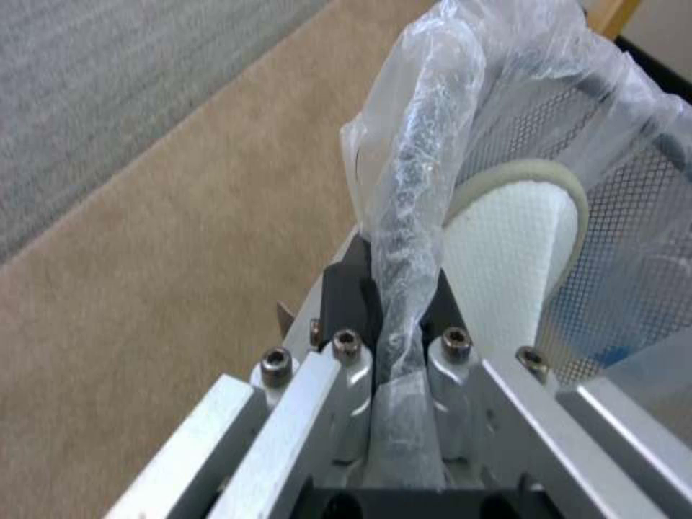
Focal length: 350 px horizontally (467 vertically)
(1) What depth does the camera see the spot at (176,171) at? No need to be exact.
Solution: 564 mm
(2) Depth ordering question: the spot at (207,227) in front of the spot at (104,73) relative to the camera? (yes/no)
Solution: Yes
(3) How far back from the lens is the spot at (63,61)? No need to be exact.
Solution: 613 mm
(4) Tell me how far it is between the spot at (176,171) and the spot at (63,61). No need to be exact.
Solution: 282 mm
(5) Give the 3D distance separating the spot at (509,187) and the spot at (104,73). No need to be exact.
Solution: 722 mm
(6) camera to the spot at (162,47) distance pls
No need to be exact.
Solution: 679 mm
(7) Give me the range from the camera to the spot at (658,143). No need to be exact.
Solution: 171 mm
